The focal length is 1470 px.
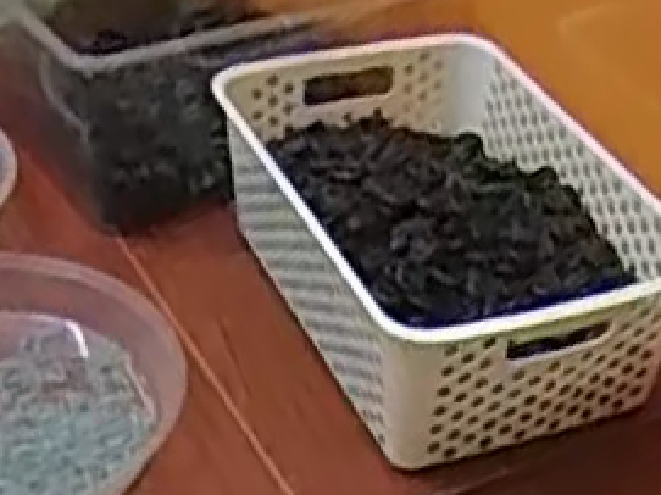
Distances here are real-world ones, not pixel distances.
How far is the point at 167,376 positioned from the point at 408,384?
0.171 m

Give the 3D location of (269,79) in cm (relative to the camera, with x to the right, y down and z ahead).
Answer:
(-4.1, -11.4, 100.2)

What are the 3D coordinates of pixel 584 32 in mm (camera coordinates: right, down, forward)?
(191, -162, 1099)

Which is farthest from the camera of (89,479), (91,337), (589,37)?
(589,37)

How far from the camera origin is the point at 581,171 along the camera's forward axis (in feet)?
3.211

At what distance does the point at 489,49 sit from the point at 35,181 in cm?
33.1

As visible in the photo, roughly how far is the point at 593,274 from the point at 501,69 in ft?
0.698

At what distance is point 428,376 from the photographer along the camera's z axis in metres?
0.788

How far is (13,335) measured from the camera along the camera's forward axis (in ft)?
3.030

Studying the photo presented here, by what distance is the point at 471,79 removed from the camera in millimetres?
1052

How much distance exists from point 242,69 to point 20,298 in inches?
8.23

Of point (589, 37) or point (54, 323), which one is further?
point (589, 37)

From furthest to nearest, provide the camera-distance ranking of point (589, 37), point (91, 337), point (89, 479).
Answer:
point (589, 37) → point (91, 337) → point (89, 479)

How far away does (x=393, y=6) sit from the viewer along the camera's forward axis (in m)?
1.046

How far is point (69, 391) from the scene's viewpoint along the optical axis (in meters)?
0.895

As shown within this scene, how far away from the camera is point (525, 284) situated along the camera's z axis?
0.869 m

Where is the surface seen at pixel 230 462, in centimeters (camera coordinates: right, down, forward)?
(-5.4, 11.7, 81.4)

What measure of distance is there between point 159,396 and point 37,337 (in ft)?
0.315

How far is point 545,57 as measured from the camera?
1119mm

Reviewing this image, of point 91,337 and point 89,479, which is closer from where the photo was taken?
point 89,479

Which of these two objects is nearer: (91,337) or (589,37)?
(91,337)

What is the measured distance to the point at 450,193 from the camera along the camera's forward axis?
0.905 metres

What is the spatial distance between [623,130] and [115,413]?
1.500 feet
